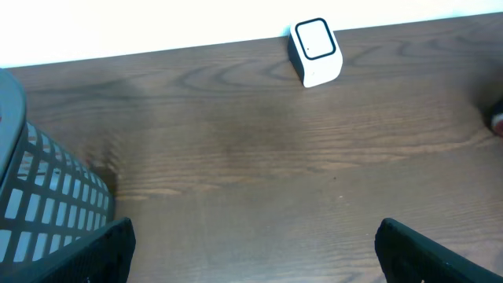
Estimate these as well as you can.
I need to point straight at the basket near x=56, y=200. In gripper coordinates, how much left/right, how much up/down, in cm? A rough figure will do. It's 22 cm left and 12 cm down in the gripper's frame.
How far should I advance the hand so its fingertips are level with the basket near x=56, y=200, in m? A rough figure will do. 0.16 m.
